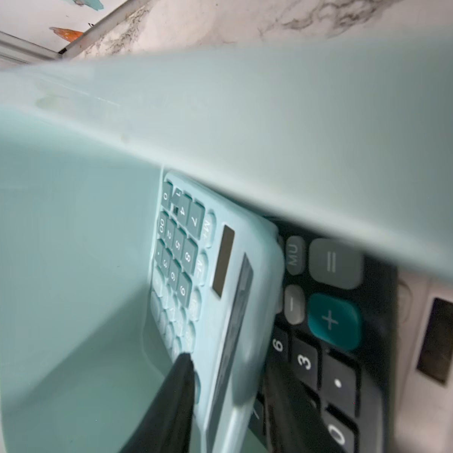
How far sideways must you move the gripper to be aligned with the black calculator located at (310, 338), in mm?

39 to the right

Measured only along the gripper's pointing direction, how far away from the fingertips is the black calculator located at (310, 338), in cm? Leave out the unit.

1.9

